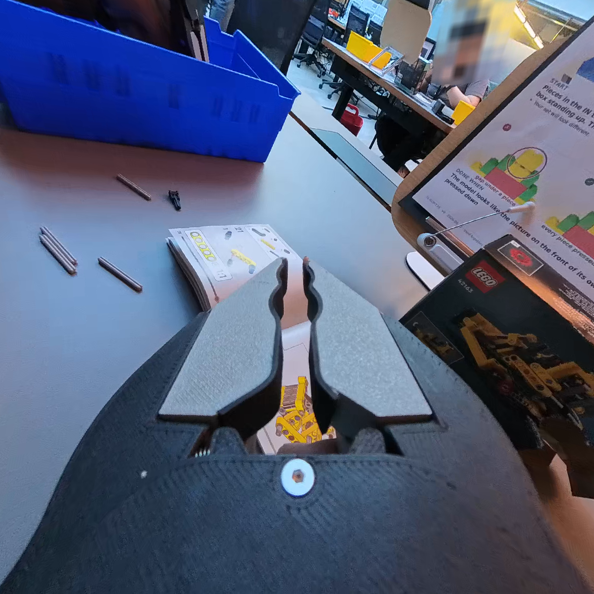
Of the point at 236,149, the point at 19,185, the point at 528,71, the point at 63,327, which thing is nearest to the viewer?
the point at 63,327

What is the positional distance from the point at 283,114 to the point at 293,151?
12.8cm

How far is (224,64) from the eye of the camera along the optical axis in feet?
1.426

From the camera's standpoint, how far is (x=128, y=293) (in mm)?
202

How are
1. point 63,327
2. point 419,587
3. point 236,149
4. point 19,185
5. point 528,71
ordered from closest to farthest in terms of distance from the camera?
point 419,587 < point 63,327 < point 19,185 < point 528,71 < point 236,149

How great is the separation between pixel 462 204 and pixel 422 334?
0.464 ft

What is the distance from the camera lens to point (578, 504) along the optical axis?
245 mm

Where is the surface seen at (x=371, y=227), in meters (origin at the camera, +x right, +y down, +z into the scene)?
(0.112, -0.106, 0.412)

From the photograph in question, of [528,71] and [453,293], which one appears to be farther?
[528,71]

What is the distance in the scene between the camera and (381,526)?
45mm

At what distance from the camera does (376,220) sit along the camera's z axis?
432 mm

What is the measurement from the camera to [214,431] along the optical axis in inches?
2.50

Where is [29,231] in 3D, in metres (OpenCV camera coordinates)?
(-0.195, -0.049, 0.201)

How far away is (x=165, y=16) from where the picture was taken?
0.304 meters

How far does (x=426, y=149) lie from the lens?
1693 millimetres

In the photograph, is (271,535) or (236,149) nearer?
(271,535)

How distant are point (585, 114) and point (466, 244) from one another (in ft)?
0.469

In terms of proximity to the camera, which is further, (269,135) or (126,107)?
(269,135)

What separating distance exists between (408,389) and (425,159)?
312 mm

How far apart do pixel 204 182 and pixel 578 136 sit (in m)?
0.368

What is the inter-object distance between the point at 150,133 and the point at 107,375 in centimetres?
26.9

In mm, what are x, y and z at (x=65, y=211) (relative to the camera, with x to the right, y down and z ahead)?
(-188, -70, 223)

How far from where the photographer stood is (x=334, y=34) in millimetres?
4293
